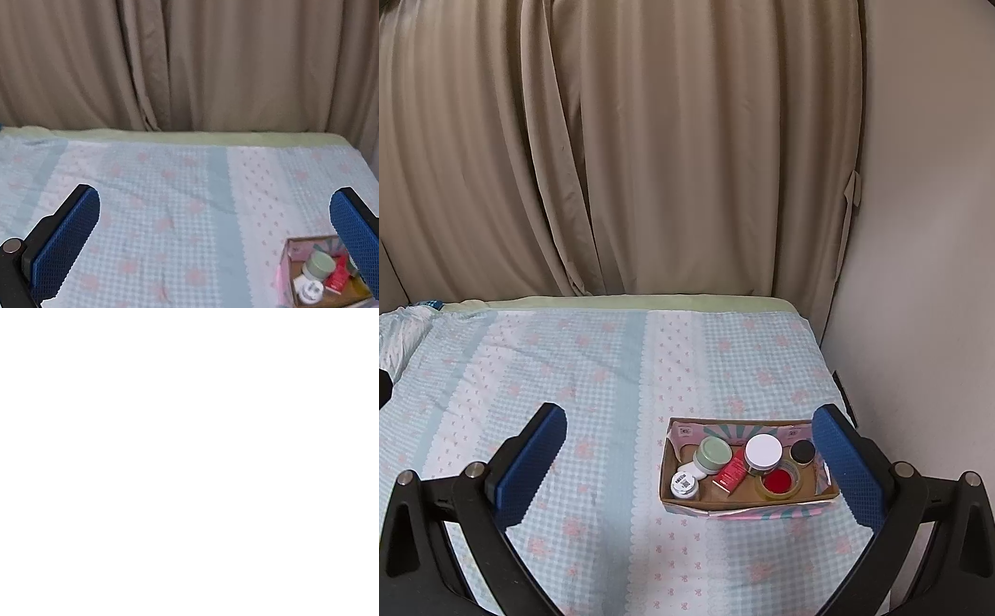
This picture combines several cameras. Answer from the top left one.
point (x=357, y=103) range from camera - 95.5 cm
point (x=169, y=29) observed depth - 87.6 cm
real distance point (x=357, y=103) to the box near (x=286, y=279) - 82.0 cm
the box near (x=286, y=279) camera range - 48.5 cm
